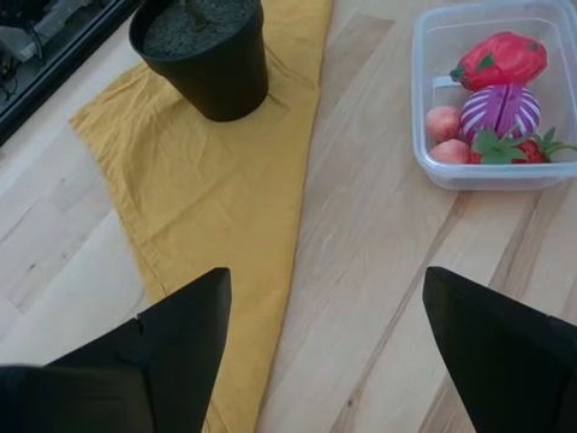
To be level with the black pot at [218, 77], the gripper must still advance 25.8 cm.
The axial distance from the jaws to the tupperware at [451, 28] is 27.4 cm.
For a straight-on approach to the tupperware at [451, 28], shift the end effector 12.3 cm right and 9.7 cm up.
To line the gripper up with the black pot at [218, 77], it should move 7.7 cm left and 5.7 cm up.
